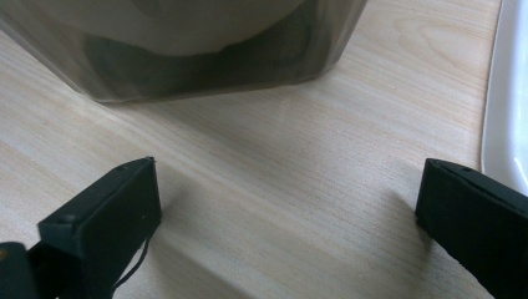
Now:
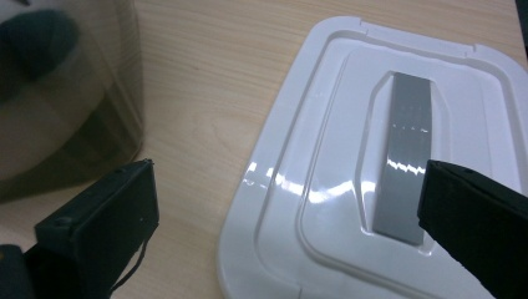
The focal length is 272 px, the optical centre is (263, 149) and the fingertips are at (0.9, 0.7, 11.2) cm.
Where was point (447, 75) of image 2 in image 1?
out of view
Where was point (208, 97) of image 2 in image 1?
[406, 3]
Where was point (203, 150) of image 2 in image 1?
[419, 62]
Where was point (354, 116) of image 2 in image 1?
out of view
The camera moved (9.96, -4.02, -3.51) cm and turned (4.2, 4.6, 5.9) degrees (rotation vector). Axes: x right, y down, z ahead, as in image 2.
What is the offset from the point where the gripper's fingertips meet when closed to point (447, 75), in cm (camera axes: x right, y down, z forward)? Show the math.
Match in image 1: out of view, so can't triangulate
Depth ≈ 20.6 cm
Right of the camera ≈ 14.1 cm
Down from the camera ≈ -5.7 cm
From the fingertips = (right, down, depth) − fingertips = (14.1, -5.7, 20.6) − (0.9, 0.7, 11.2) = (13.2, -6.4, 9.4) cm
Is that point where the fingertips would close? no
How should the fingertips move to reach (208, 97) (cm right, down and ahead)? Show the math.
Match in image 1: (406, 3)
Lens distortion: small
Without the rotation = (406, 3) rotated by (-4.2, -4.6, -5.9) degrees = (361, 21)
Shift in x = 361 − 208 = 153 px
Pixels from centre = 361 − 263 = 98 px
Depth = (focal length × move right − pixels from centre × move ahead) / shift = (272 × 9.96 − 98 × (-3.51)) / 153 = (2709.12 − (-343.98)) / 153 = 3053.1 / 153 = 20.0 cm
Right of the camera = (x − centre x) × depth / focal length = (208 − 263) × 20.0 / 272 = -4.0 cm
Down from the camera = (y − centre y) × depth / focal length = (97 − 149) × 20.0 / 272 = -3.8 cm
From the fingertips = (right, down, depth) − fingertips = (-4.0, -3.8, 20.0) − (0.9, 0.7, 11.2) = (-4.9, -4.5, 8.8) cm
Is that point where the fingertips would close? no
